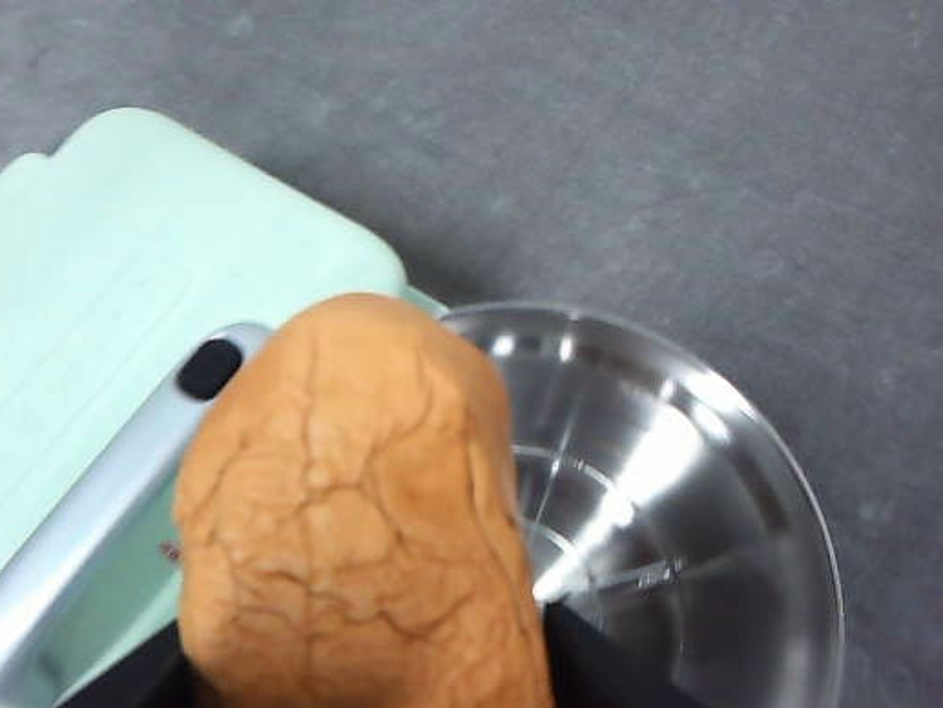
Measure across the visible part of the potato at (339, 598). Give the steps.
True span: about 4.6 cm
Edges: (179, 624), (527, 569)
Span in the image = sqrt((527 - 179)^2 + (624 - 569)^2) = 352 px
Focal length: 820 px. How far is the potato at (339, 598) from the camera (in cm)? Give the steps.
Distance = focal length * true span / span in the image = 820 * 4.6 / 352 = 10.7 cm
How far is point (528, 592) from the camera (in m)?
0.110
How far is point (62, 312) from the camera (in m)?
0.312
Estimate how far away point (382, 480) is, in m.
0.106
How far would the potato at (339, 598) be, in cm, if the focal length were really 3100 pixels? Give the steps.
Distance = focal length * true span / span in the image = 3100 * 4.6 / 352 = 40.5 cm
